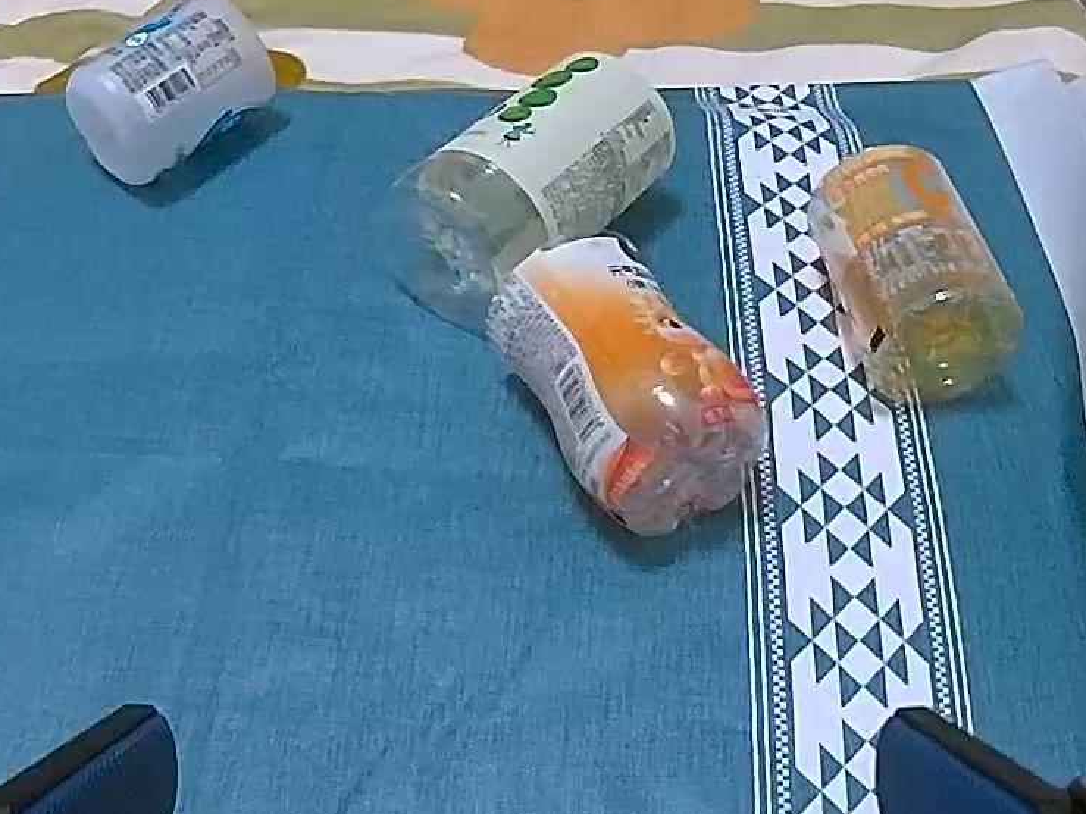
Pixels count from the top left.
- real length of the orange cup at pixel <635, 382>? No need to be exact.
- About 99 mm
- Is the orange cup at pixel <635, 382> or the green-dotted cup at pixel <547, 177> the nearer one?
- The orange cup
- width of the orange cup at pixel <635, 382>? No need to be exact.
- About 53 mm
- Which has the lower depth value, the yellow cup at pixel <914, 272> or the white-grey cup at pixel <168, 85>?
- The yellow cup
